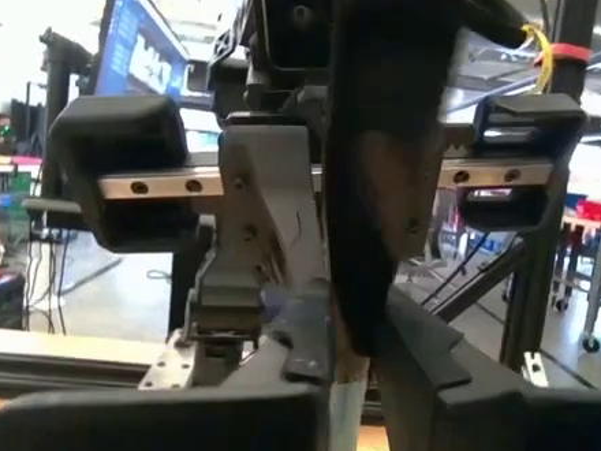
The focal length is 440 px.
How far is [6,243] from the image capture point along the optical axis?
384.2 cm

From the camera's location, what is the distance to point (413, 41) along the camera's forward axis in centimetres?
7.2

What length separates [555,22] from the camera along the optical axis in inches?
19.15

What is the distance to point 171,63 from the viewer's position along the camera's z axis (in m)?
1.391

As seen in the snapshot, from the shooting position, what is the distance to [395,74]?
7.5 cm

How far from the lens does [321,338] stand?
0.074m

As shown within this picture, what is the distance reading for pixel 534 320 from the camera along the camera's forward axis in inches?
20.05

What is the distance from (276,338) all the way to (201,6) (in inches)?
179.57

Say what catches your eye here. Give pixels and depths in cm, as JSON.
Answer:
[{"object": "dark blurred length", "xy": [383, 182], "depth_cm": 8.4}]

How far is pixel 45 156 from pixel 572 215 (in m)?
3.624

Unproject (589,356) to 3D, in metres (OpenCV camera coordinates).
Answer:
(2.039, 0.921, 3.007)

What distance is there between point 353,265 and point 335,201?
0.050ft

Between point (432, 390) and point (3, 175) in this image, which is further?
point (3, 175)

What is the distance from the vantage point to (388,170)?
8.3cm

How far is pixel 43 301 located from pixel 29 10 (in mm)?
3213

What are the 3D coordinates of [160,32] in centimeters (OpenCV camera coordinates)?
(-38.4, -53.2, 123.2)

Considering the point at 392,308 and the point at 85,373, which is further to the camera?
the point at 85,373

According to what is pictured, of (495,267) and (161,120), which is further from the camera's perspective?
(495,267)
